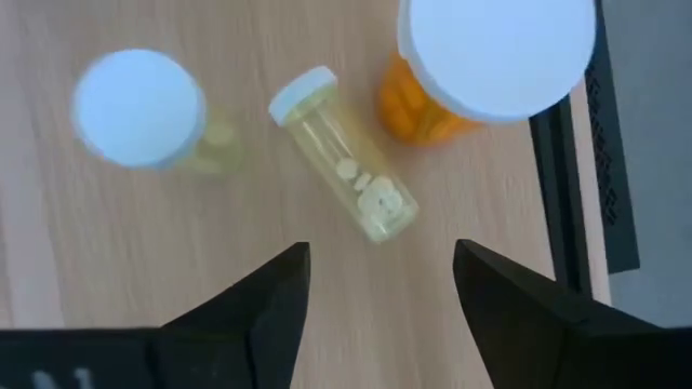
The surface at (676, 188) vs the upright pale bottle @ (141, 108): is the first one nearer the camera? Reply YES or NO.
NO
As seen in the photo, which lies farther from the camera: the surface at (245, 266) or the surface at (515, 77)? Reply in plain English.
Between the surface at (515, 77) and the surface at (245, 266), the one that lies farther from the camera is the surface at (245, 266).
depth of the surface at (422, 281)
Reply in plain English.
From the lens, the surface at (422, 281) is about 14.4cm away.
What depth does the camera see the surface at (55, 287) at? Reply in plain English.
The depth at the surface at (55, 287) is 13.3cm.
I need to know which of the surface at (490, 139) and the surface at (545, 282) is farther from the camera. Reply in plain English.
In this photo, of the surface at (490, 139) and the surface at (545, 282), the more distant one is the surface at (490, 139).
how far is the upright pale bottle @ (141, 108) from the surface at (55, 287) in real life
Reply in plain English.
The surface at (55, 287) and the upright pale bottle @ (141, 108) are 10.3cm apart.
